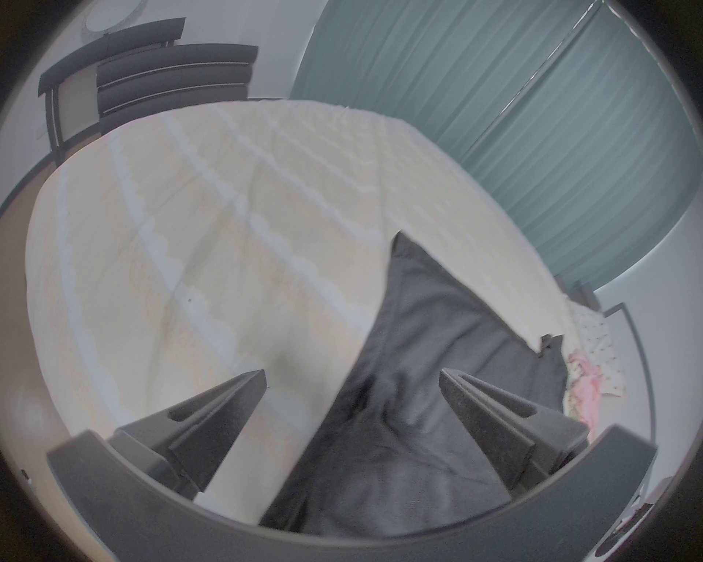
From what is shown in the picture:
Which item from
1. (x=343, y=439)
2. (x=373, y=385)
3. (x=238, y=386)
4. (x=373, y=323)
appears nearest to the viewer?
(x=238, y=386)

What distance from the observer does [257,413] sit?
0.280ft

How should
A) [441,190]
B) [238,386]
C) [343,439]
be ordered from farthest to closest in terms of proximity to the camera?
[441,190]
[343,439]
[238,386]

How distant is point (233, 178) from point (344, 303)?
0.548 ft

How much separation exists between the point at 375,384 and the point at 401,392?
2.2 centimetres

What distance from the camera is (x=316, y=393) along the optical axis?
0.105 m

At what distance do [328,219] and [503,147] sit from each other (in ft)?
4.885

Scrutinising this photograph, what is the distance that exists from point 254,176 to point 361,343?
0.640 feet

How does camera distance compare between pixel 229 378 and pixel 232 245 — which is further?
pixel 232 245

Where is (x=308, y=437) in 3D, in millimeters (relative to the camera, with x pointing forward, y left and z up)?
(89, 25, -90)

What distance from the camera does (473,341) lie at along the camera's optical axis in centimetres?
18.0

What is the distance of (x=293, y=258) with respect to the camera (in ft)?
0.475

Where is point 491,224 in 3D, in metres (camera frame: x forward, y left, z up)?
(0.511, -0.454, 0.184)

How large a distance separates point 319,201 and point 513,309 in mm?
384

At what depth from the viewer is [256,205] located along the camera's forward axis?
15.5 centimetres

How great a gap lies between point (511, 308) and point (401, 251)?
280mm

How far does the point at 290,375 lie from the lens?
0.342 feet

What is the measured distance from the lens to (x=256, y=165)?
18.3cm

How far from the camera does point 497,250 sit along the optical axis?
40.0 centimetres

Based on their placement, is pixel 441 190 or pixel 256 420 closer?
pixel 256 420

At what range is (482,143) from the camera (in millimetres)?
931

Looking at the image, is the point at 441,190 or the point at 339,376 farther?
the point at 441,190

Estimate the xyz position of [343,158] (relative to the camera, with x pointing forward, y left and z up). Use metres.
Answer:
(0.274, 0.013, 0.197)
